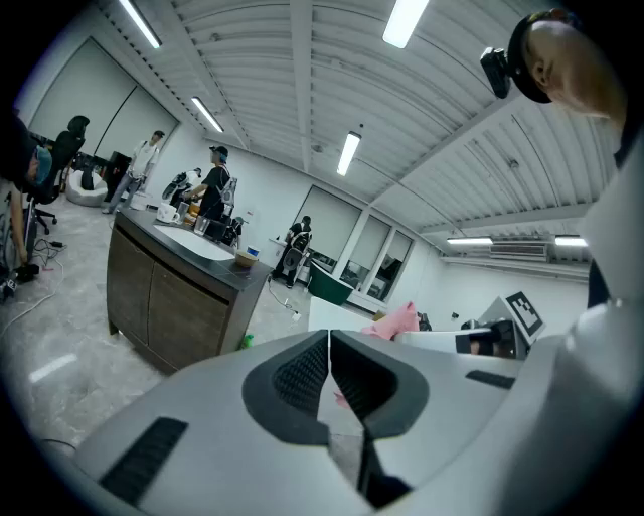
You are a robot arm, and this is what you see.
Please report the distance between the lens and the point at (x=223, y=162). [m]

1.712 m

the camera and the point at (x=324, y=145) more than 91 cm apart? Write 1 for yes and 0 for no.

1

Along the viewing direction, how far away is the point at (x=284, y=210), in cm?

403.4 cm

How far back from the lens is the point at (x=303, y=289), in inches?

140.5 in

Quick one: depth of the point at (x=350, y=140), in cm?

183.7 cm

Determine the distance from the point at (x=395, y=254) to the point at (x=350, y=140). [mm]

3535 mm

